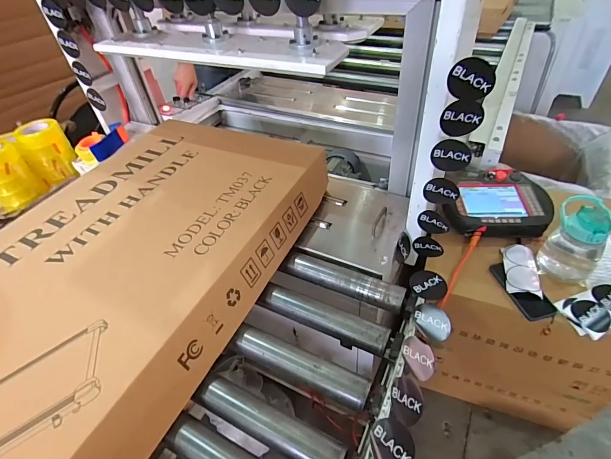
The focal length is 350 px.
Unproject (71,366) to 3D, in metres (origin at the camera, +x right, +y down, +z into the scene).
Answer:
(-0.364, 0.213, 0.540)

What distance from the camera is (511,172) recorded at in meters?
1.046

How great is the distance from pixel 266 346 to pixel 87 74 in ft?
3.539

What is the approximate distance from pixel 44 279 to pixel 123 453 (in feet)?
1.247

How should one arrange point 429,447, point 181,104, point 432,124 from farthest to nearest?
point 181,104
point 429,447
point 432,124

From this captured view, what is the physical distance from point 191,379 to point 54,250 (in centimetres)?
41.8

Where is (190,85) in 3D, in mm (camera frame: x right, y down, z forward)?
(-464, -579, 1394)

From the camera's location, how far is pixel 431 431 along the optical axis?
117.3cm

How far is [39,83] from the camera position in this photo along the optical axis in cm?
221.5

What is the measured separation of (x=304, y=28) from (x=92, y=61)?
0.812 meters

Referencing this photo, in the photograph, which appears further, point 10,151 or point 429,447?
point 429,447

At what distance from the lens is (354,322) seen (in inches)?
27.15

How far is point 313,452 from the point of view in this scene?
54.4 centimetres

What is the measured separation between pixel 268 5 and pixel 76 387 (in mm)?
758

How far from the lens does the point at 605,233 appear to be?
2.551 ft

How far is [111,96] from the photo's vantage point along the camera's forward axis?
1234mm

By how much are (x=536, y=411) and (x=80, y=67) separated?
1833mm

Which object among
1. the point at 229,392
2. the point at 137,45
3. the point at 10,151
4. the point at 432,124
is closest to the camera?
the point at 229,392

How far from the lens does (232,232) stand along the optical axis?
0.727 metres

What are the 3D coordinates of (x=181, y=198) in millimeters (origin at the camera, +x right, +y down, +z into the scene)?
(-296, -75, 830)

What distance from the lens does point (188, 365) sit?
1.943 feet

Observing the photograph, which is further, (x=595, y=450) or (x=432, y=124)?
(x=595, y=450)

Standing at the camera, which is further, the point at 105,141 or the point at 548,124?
the point at 548,124
